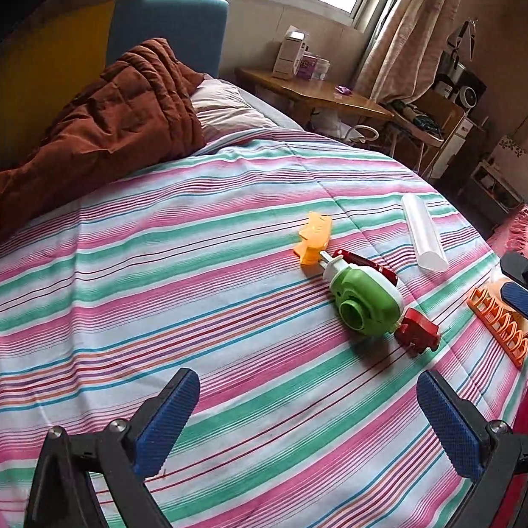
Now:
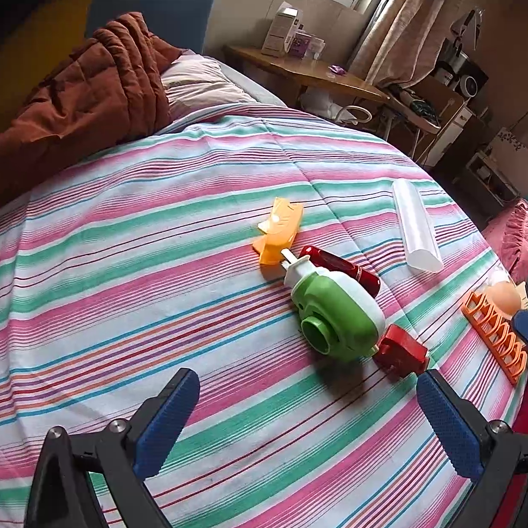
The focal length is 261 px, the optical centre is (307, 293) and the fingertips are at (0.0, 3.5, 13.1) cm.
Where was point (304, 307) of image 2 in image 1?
[342, 294]
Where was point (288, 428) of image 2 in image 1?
[332, 390]
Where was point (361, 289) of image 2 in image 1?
[385, 278]
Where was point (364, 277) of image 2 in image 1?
[385, 272]
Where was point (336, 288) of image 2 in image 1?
[366, 277]
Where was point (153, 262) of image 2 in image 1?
[212, 262]
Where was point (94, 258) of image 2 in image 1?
[157, 257]
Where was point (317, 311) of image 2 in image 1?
[352, 295]
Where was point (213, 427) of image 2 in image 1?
[273, 389]
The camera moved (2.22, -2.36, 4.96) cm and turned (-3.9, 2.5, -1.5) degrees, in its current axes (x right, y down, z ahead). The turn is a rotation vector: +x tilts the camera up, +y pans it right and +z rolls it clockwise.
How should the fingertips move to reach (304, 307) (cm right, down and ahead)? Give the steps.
Same point in image 1: (342, 294)
Lens distortion: small
Without the rotation = (342, 294) rotated by (3.9, -2.5, 1.5) degrees = (331, 277)
Disparity in y = 277 - 307 = -30 px
Pixels from centre = 277 - 293 = -16 px
Depth = (focal length · move down - pixels from centre · move ahead) / disparity = (261 · (-2.36) - (-16) · 4.96) / (-30) = (-615.96 - (-79.36)) / (-30) = -536.6 / (-30) = 17.9 cm
Right of the camera = (x - centre x) · depth / focal length = (304 - 307) · 17.9 / 261 = -0.2 cm
Down from the camera = (y - centre y) · depth / focal length = (307 - 293) · 17.9 / 261 = 1.0 cm
Offset = (right, down, depth) - fingertips = (-0.2, 1.0, 17.9) - (0.0, 3.5, 13.1) = (-0.2, -2.5, 4.8) cm
Between the fingers? no
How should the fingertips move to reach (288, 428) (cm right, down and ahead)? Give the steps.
Same point in image 1: (332, 390)
Lens distortion: too large to triangulate
Depth ≈ 15.3 cm
Right of the camera ≈ -1.2 cm
Down from the camera ≈ 8.8 cm
Offset = (right, down, depth) - fingertips = (-1.2, 8.8, 15.3) - (0.0, 3.5, 13.1) = (-1.2, 5.3, 2.2) cm
Between the fingers? no
